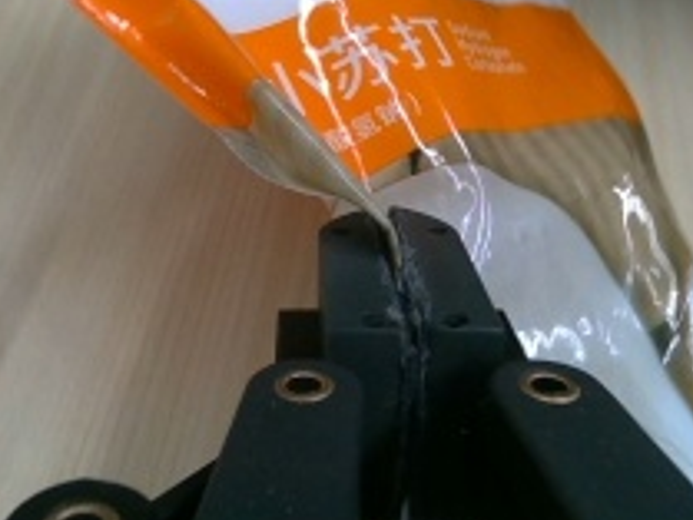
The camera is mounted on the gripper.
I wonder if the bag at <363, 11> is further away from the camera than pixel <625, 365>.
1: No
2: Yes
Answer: 2
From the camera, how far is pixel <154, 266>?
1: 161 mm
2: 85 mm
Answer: 1
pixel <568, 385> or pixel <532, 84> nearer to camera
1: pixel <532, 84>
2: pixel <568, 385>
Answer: 2
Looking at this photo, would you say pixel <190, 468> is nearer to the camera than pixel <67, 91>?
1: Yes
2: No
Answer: 1
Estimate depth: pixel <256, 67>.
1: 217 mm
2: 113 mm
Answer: 2
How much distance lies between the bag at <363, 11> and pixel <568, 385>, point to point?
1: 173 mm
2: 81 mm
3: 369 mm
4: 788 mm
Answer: 2
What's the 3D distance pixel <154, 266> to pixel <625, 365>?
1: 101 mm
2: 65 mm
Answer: 1
